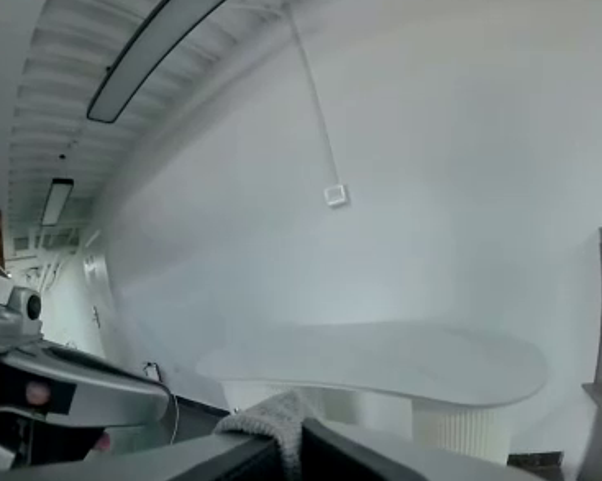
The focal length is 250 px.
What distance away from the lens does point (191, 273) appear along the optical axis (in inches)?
64.04

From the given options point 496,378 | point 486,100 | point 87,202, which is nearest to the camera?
point 496,378

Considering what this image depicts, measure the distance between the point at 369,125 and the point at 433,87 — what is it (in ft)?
1.00

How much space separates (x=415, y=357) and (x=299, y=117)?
1.14 metres

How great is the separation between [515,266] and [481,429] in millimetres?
617

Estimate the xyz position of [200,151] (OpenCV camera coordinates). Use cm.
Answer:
(-64.3, -59.4, 155.5)

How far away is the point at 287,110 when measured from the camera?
122.6 centimetres

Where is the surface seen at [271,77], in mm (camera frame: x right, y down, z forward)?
(-156, -896, 1280)

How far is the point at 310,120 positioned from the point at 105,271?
2.92 metres

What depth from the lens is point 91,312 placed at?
3036 mm

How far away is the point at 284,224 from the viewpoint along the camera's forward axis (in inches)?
48.50

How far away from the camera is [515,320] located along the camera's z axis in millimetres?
718

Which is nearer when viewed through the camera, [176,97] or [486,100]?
[486,100]

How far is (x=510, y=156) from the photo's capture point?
75.4 centimetres

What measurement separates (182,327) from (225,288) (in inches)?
25.26

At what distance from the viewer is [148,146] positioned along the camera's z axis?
6.341ft

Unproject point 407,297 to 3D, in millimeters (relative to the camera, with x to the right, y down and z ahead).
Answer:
(434, 221, 933)

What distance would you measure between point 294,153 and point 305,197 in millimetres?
232

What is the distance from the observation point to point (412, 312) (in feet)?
3.02

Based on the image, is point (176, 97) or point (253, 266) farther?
point (176, 97)

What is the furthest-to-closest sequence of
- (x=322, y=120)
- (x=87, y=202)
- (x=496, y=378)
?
(x=87, y=202) > (x=322, y=120) > (x=496, y=378)

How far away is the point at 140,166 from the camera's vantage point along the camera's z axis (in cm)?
200.5

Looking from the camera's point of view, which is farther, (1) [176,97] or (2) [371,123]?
(1) [176,97]
